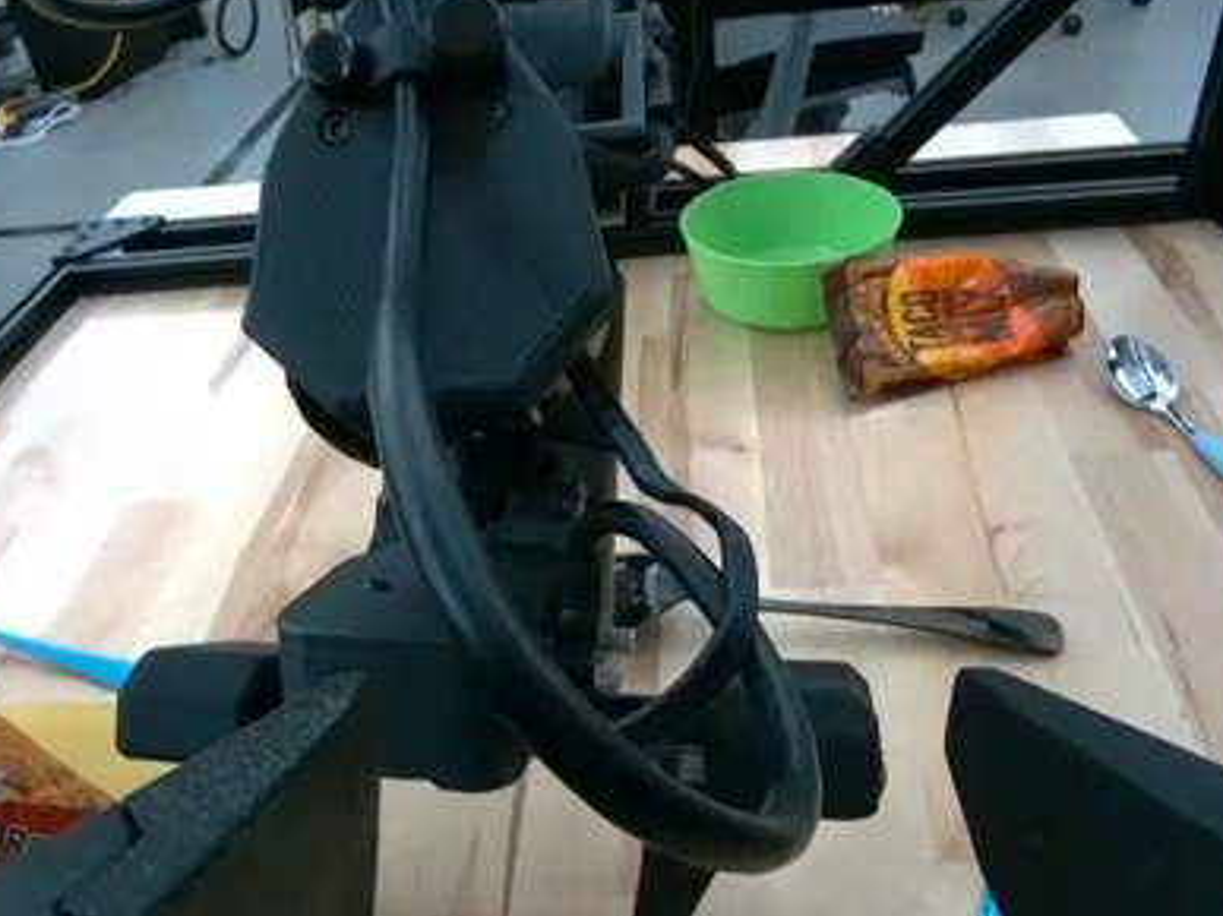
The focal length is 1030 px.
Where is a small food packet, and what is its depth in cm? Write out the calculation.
Location: (937, 317)
Edge pixels: (831, 337), (1075, 283)
Span in pixels = sqrt((1075 - 831)^2 + (337 - 283)^2) = 250 px
Physical span: about 12.5 cm
Distance from the camera = focal length * physical span / span in pixels = 1030 * 12.5 / 250 = 51.5 cm
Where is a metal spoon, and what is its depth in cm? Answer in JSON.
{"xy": [1142, 371], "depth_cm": 47.0}
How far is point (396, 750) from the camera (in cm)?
18.9
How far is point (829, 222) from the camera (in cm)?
58.5
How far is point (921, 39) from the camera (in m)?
1.740
